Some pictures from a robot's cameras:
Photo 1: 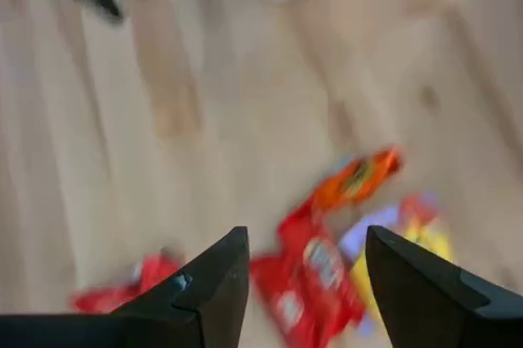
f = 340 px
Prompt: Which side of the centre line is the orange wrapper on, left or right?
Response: Right

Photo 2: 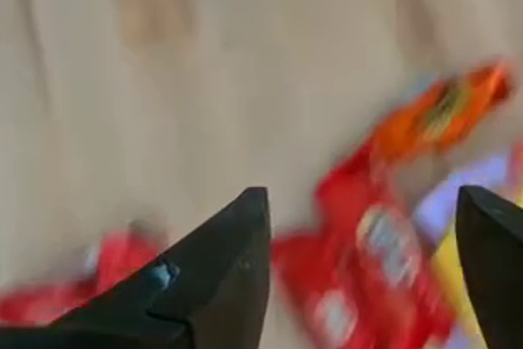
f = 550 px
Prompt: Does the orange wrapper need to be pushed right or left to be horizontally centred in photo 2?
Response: Left

